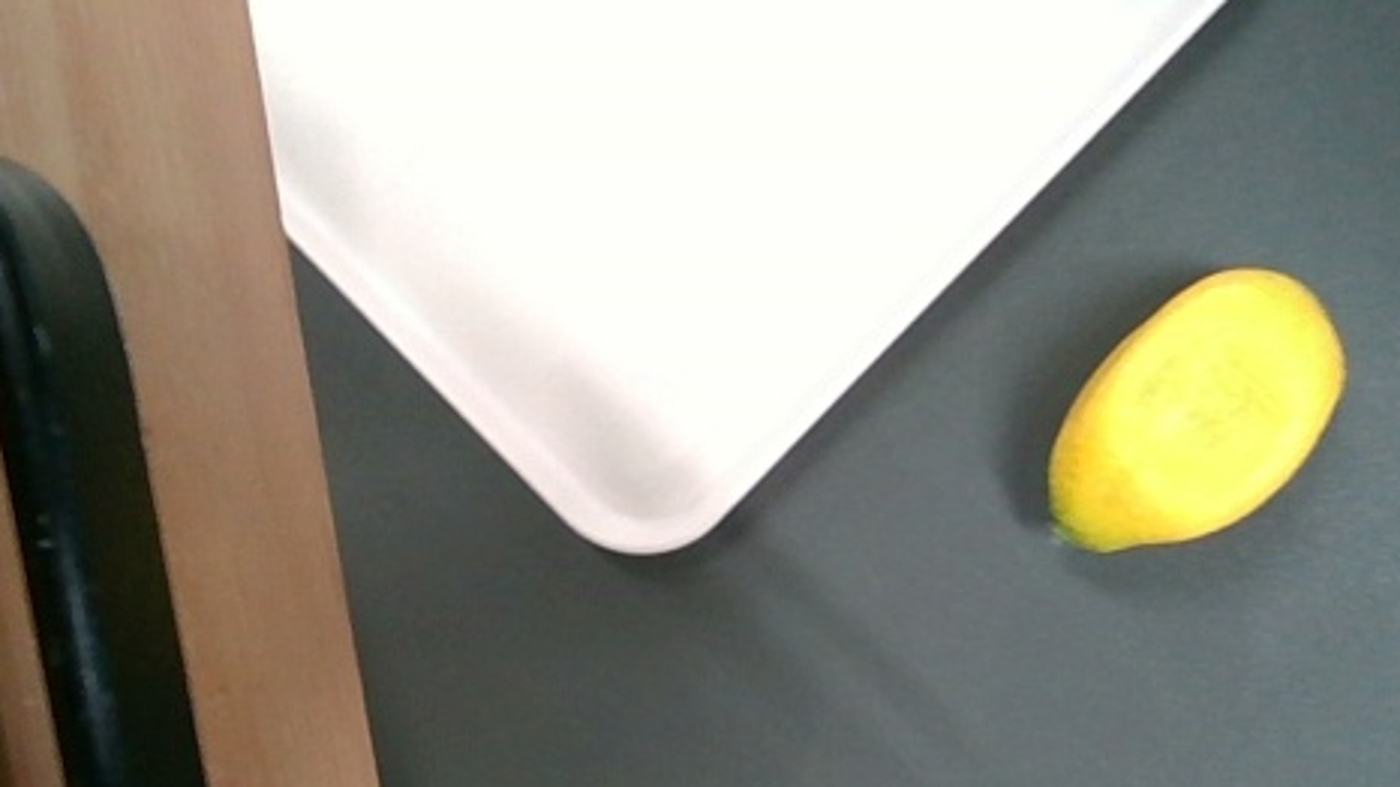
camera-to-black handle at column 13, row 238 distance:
11 centimetres
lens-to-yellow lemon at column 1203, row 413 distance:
29 centimetres
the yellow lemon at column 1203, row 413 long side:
9 centimetres
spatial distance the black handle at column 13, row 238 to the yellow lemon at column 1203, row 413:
27 centimetres
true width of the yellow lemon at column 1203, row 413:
5 centimetres
